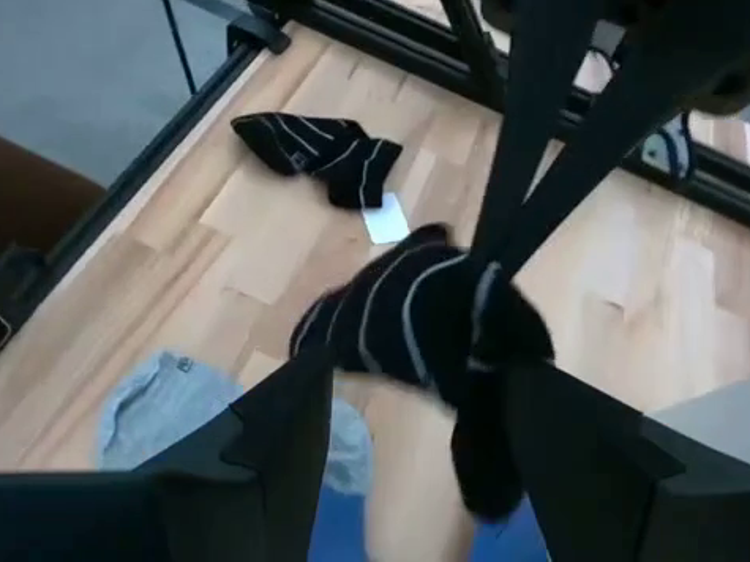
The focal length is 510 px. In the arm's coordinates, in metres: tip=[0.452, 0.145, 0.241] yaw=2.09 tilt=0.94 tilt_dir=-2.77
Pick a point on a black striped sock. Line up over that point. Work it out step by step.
Black striped sock: pixel (408, 316)
Going straight down, the gripper lands at: (418, 371)
Error right in the image ~ -0.002 m
Error up in the image ~ 0.012 m
Image right, in the arm's axes = (cos(yaw), sin(yaw)) = (cos(2.09), sin(2.09)) = (-0.496, 0.868)
Image up, in the arm's axes = (-sin(yaw), cos(yaw)) = (-0.868, -0.496)
Move = error right * image right + error up * image up = -0.002 * (-0.496, 0.868) + 0.012 * (-0.868, -0.496) = (-0.009, -0.008) m
Target = tip + move = (0.452, 0.145) + (-0.009, -0.008) = (0.443, 0.137) m
Distance to move = sqrt((-0.009)**2 + (-0.008)**2) = 0.012 m
Lined up already (within 0.02 m)? 0.012 < 0.02, so yes
